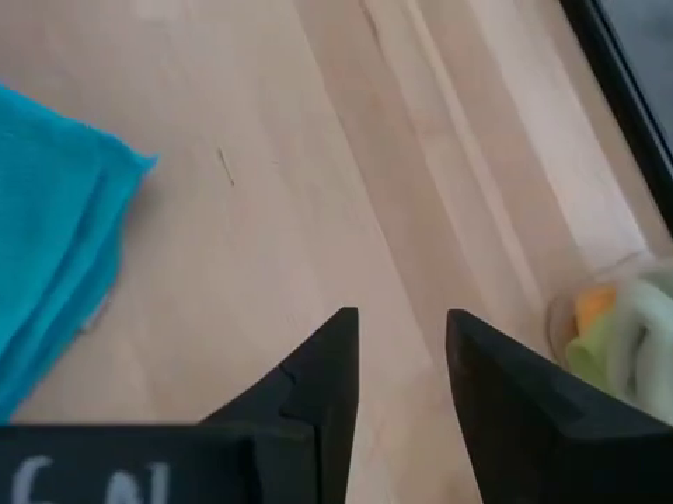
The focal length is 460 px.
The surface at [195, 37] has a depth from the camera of 264 mm.
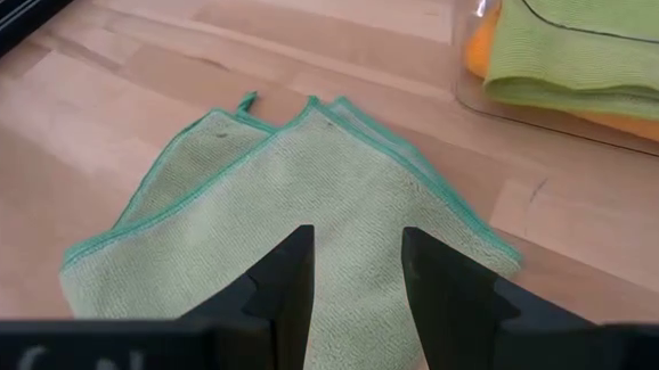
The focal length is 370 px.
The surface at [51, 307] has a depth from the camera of 247 mm.
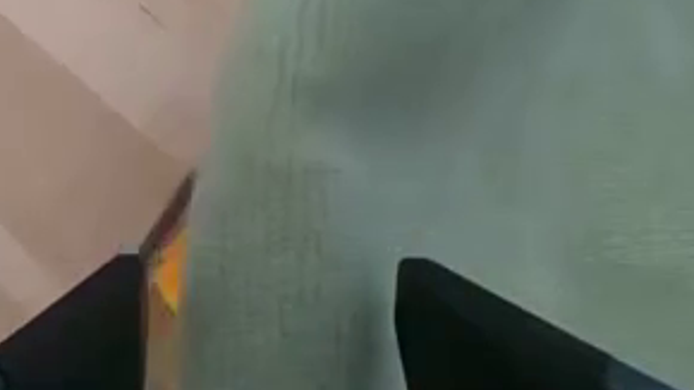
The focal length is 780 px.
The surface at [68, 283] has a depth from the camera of 212 mm.
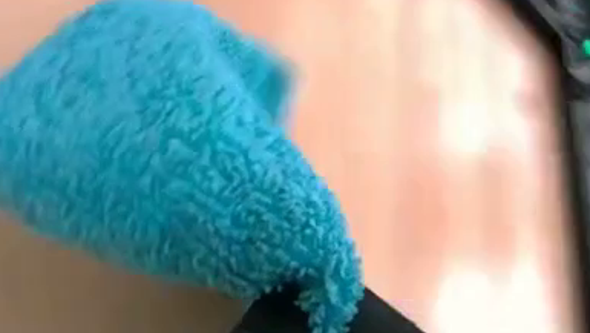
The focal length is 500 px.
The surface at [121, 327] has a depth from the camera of 152 mm.
